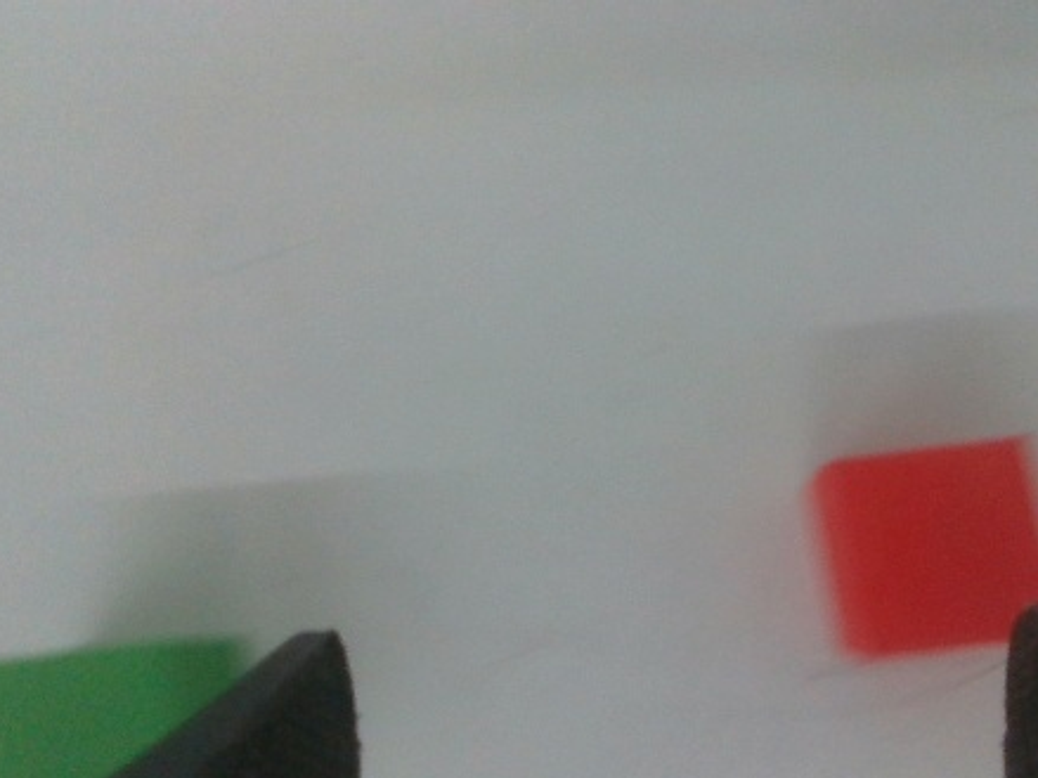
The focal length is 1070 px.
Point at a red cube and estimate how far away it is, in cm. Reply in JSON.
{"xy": [935, 545], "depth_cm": 24.9}
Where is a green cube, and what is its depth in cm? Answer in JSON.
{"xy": [98, 720], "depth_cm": 25.1}
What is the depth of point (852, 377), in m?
0.312
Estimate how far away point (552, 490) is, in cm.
30.8
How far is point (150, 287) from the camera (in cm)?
32.4
